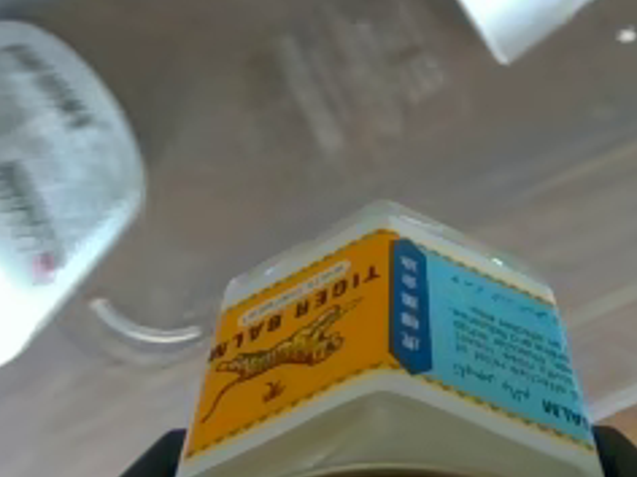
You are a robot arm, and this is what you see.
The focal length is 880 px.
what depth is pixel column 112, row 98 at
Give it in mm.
It's 248 millimeters away.
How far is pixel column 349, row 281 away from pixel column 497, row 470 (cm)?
About 2.7 centimeters apart.
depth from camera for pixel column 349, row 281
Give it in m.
Approximately 0.090 meters.
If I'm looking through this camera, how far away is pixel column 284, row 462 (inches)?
About 2.9 inches from the camera.
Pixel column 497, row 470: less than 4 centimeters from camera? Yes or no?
no
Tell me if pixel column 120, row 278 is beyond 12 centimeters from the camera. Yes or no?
yes
